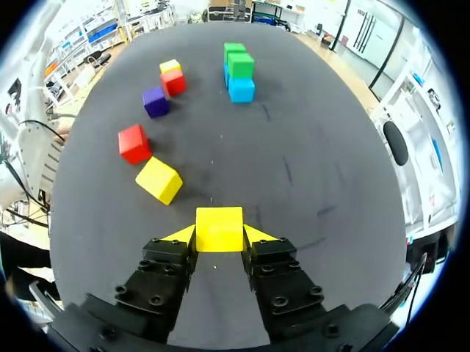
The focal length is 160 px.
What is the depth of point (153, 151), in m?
0.175
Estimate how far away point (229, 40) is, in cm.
32.1
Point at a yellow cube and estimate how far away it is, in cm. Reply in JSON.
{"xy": [219, 225], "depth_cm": 9.6}
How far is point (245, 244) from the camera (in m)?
0.088
